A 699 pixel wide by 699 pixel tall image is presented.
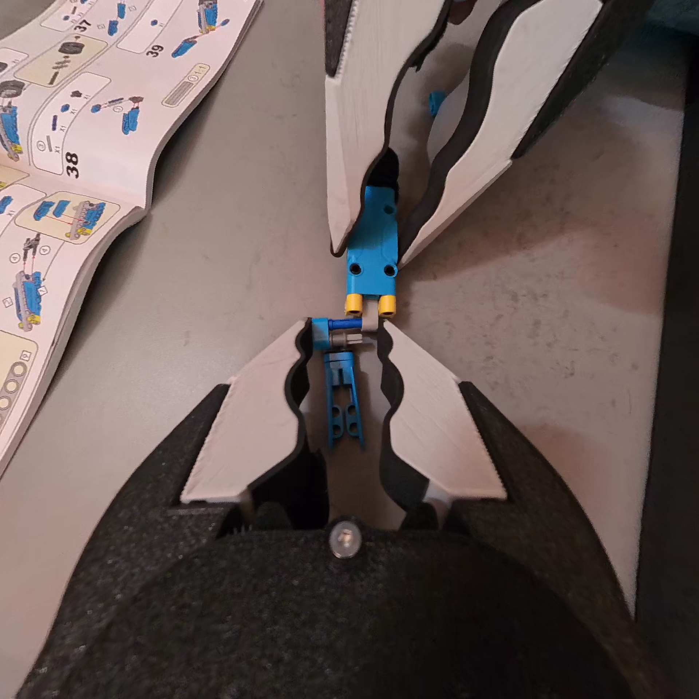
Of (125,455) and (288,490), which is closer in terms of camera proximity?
(288,490)

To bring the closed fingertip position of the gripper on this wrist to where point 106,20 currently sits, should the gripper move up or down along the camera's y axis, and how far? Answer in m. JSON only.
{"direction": "up", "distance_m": 0.206}

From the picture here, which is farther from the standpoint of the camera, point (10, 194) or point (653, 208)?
point (653, 208)

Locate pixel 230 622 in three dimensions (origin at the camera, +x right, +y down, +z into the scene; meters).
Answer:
(-0.017, 0.039, 0.042)

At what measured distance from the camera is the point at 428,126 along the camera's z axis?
0.620 feet

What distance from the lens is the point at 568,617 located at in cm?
4.3

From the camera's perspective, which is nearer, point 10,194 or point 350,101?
point 350,101

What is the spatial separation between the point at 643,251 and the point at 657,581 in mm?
169

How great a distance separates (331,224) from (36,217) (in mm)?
151

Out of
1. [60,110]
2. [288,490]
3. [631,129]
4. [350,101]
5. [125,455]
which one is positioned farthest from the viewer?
[631,129]

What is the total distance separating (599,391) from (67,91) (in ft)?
1.11

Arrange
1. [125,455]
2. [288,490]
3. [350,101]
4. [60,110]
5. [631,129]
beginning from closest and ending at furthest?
[288,490]
[350,101]
[125,455]
[60,110]
[631,129]

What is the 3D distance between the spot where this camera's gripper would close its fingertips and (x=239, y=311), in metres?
0.06

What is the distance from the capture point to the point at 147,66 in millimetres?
184

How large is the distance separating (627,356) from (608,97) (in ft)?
0.59

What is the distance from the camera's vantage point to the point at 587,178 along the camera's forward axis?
183 millimetres

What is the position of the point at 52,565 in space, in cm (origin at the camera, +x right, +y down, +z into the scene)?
(-12.8, 9.3, 12.6)

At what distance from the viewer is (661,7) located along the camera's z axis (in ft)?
0.61

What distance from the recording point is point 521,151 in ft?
0.36

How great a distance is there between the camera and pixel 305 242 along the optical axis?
0.549 ft

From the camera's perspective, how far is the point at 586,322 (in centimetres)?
16.1

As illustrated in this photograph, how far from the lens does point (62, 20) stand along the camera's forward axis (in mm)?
194

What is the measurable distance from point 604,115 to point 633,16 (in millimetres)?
151

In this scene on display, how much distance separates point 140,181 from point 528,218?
0.22 meters

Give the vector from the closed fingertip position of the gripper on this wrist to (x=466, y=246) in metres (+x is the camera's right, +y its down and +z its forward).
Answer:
(0.068, -0.045, 0.017)

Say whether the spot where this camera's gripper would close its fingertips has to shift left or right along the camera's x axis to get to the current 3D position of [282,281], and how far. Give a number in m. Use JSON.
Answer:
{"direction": "left", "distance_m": 0.037}

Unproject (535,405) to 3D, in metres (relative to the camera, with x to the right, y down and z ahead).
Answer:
(0.095, 0.028, 0.150)
